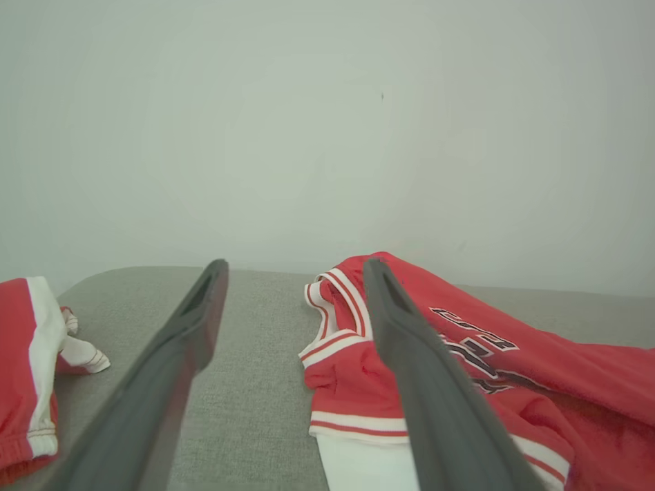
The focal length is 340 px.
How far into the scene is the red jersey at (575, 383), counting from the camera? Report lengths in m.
~0.255 metres

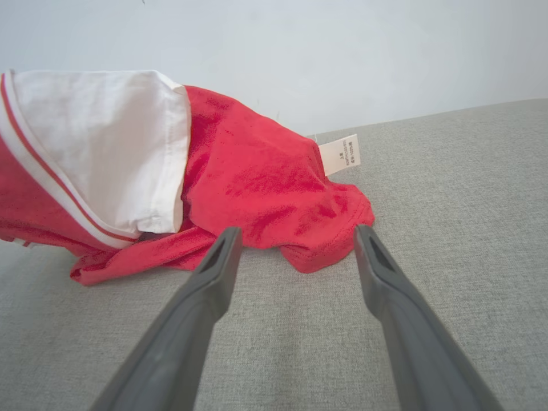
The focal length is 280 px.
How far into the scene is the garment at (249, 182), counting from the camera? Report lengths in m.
~0.211 metres

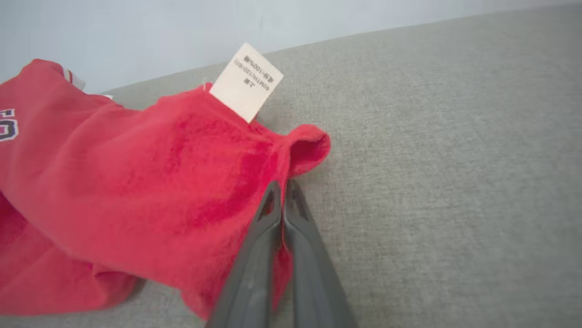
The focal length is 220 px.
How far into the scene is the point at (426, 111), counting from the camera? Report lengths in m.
~0.134 metres

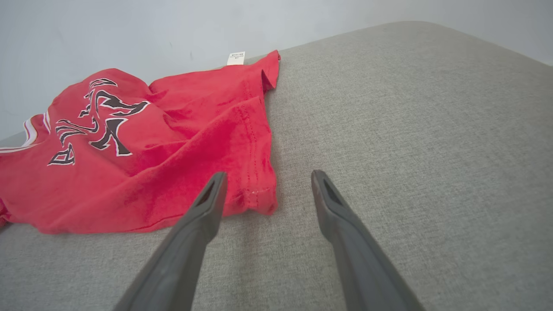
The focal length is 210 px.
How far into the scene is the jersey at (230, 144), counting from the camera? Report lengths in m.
~0.163 metres

